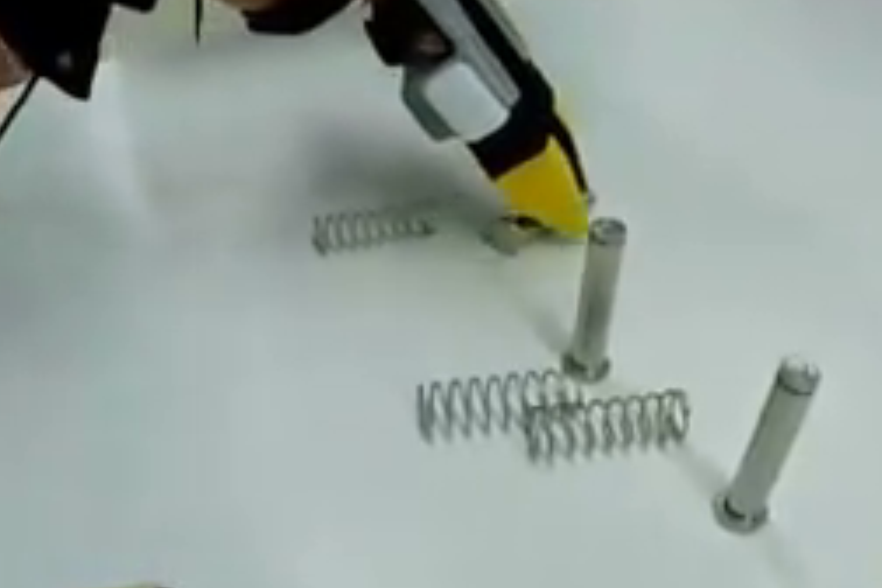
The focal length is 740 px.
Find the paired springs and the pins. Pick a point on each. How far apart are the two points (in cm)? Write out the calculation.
Paired springs: pixel (547, 418), depth ≈ 23.8 cm
Pins: pixel (589, 299), depth ≈ 23.7 cm
Difference across the image ≈ 4.1 cm
Depth difference = 23.8 - 23.7 = 0.1 cm
Distance = √(difference across the image² + depth difference²) = √(4.1² + 0.1²) = 4.1 cm
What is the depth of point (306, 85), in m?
0.47
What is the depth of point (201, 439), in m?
0.22
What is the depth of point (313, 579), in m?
0.18
